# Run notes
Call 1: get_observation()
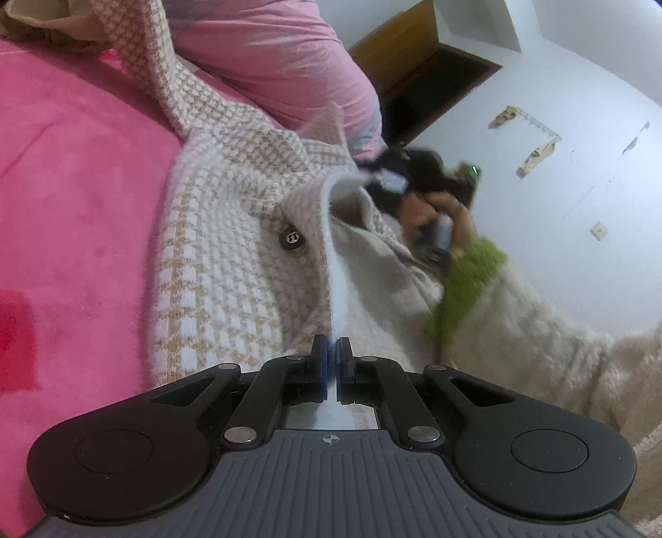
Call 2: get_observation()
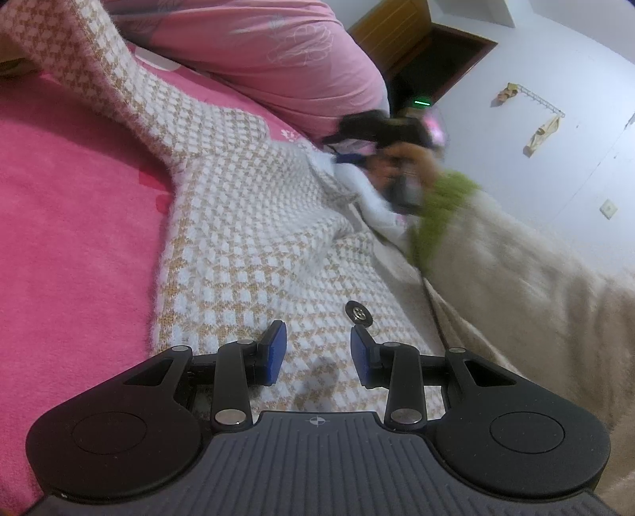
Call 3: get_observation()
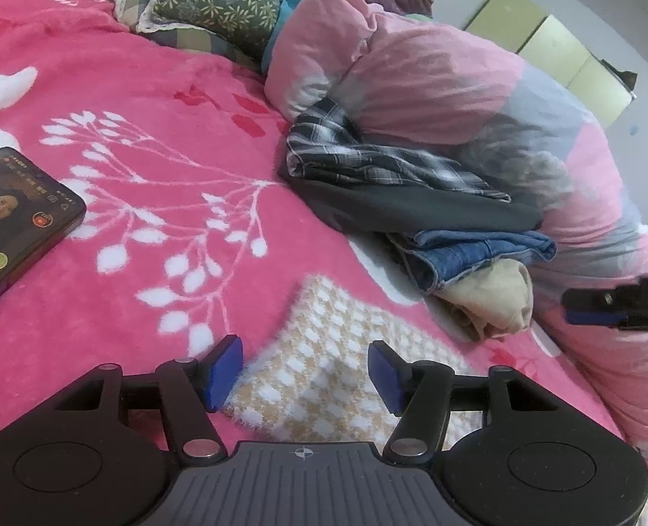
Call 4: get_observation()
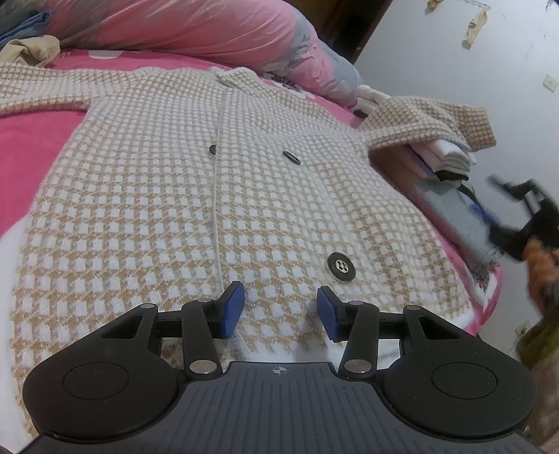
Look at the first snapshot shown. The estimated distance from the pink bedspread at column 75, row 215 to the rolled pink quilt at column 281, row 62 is 62.8 centimeters.
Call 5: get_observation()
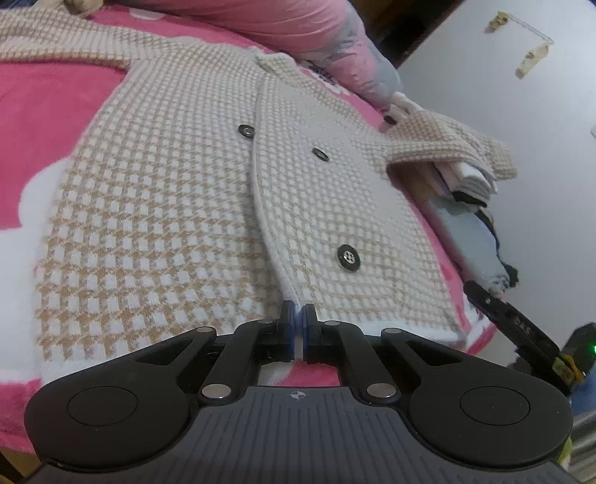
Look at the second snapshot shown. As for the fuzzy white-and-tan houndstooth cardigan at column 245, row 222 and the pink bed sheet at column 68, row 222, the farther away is the fuzzy white-and-tan houndstooth cardigan.
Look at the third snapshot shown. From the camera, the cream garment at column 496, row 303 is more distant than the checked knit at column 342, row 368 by 14.4 centimeters.
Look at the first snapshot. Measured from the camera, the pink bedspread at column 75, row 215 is 11.1 centimeters away.
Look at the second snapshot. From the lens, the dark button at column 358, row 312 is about 25.0 centimeters away.
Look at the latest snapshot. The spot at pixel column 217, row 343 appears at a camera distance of 9.5 centimeters.
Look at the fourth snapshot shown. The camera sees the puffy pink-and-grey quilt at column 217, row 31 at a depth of 56.3 centimeters.
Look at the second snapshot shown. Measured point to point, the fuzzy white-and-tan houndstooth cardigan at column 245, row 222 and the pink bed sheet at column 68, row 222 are 13.7 centimeters apart.
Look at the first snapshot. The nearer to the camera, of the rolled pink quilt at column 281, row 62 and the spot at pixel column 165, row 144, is the spot at pixel column 165, row 144.
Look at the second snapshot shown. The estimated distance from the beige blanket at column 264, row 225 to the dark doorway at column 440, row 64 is 261.2 centimeters.
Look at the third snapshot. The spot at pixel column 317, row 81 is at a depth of 43.4 centimeters.
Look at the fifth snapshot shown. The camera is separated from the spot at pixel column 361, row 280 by 24.9 centimeters.
